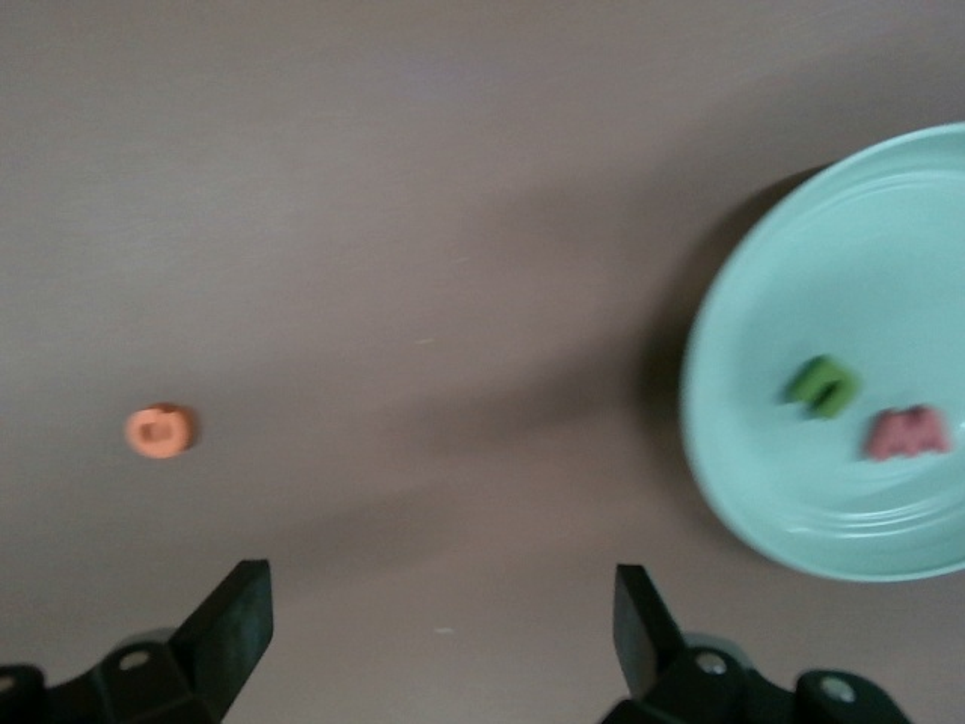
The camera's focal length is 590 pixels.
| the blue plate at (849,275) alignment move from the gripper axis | Right 16.8 cm / up 8.8 cm. |
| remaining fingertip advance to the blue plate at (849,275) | 9.4 cm. |
